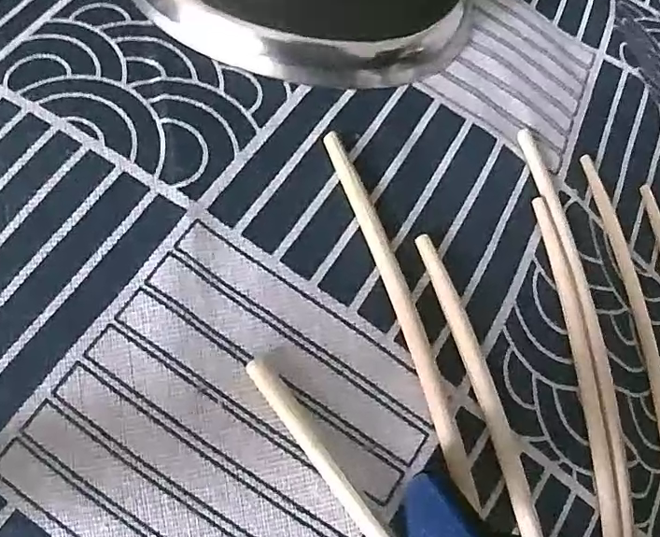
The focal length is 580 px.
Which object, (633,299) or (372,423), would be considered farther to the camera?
(633,299)

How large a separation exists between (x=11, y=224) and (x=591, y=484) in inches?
6.25

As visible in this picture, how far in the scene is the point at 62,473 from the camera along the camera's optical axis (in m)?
0.101

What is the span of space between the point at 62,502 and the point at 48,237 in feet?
0.195

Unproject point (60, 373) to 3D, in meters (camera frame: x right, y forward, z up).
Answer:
(-0.055, 0.108, -0.022)

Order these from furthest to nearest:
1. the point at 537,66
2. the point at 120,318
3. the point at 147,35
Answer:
the point at 537,66 > the point at 147,35 > the point at 120,318

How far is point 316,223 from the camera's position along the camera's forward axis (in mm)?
137

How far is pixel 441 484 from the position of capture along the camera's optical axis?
0.109m

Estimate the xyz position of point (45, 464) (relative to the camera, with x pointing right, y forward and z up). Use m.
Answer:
(-0.056, 0.101, -0.040)

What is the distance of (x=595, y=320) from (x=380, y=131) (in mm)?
77

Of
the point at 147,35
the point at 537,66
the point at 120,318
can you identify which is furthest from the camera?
the point at 537,66

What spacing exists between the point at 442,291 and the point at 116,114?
3.59 inches

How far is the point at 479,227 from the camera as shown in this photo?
0.150 meters

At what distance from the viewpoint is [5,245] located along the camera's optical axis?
0.115m

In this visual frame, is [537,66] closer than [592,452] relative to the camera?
No

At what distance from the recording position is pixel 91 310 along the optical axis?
11.5 centimetres

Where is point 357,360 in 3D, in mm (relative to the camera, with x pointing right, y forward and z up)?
(6, 127, -20)

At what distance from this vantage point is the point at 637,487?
13.7 cm

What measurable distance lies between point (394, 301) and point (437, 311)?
12 mm

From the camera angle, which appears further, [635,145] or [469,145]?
[635,145]

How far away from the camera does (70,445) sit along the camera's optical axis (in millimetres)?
104

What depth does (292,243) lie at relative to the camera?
13.4 cm

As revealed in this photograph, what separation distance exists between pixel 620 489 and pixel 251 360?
0.104 m
